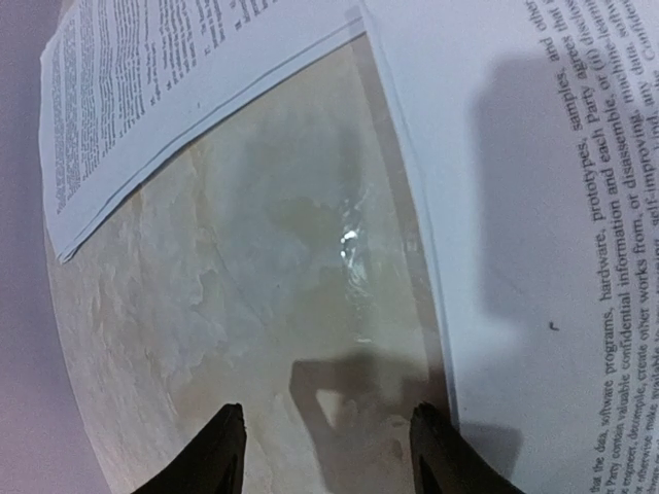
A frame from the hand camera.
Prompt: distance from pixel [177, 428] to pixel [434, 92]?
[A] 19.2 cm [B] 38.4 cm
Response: A

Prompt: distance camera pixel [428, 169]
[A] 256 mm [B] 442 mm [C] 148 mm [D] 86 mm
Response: D

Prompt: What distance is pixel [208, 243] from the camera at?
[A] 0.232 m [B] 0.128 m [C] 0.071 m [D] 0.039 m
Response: B

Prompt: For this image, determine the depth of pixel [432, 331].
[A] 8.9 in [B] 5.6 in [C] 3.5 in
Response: C

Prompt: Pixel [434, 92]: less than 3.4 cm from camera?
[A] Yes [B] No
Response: B

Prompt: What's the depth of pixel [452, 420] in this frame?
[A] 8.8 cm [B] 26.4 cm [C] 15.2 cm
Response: A

